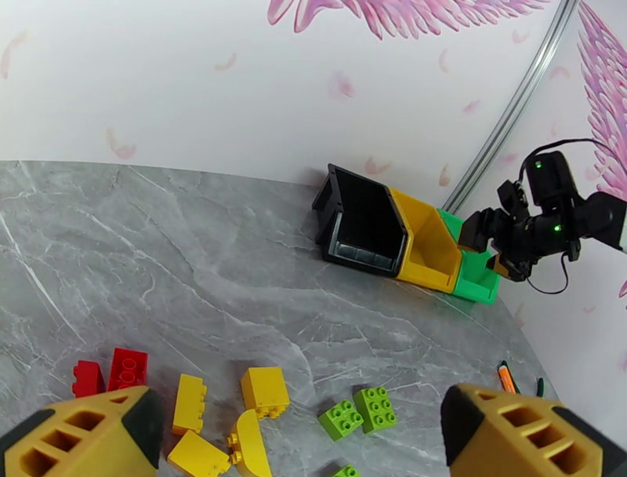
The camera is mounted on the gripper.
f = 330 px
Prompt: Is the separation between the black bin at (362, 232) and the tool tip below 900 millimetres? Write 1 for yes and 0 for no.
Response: 1

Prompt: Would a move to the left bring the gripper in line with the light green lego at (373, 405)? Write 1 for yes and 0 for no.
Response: 0

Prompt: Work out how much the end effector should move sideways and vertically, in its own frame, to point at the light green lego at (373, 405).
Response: Shift 71 millimetres right and 203 millimetres down.

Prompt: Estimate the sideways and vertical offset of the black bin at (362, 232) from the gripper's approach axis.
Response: You'd move 92 millimetres right and 132 millimetres down.

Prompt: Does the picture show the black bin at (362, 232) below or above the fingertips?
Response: The black bin at (362, 232) appears above the fingertips in the picture.

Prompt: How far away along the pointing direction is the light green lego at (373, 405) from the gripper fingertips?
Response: About 139 millimetres, forward only.

